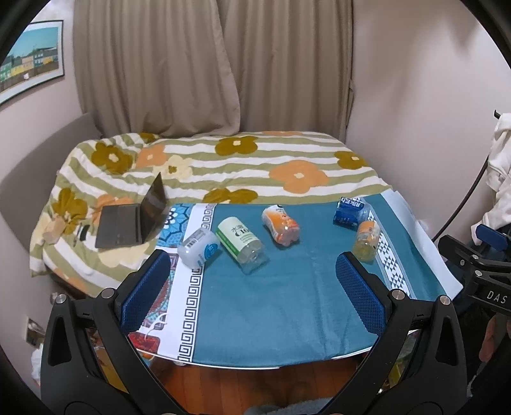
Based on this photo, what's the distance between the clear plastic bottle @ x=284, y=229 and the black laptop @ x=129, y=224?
Roughly 67.5 cm.
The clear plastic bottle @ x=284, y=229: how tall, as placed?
Its top is 5.8 cm up.
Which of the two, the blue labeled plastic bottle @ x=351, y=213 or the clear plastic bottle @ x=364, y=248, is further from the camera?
It's the blue labeled plastic bottle.
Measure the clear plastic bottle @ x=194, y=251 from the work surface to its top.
It stands 5.9 cm high.
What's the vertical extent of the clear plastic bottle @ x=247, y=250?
I'd say 6.1 cm.
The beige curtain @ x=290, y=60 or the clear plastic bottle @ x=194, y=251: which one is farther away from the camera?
The beige curtain, I'd say.
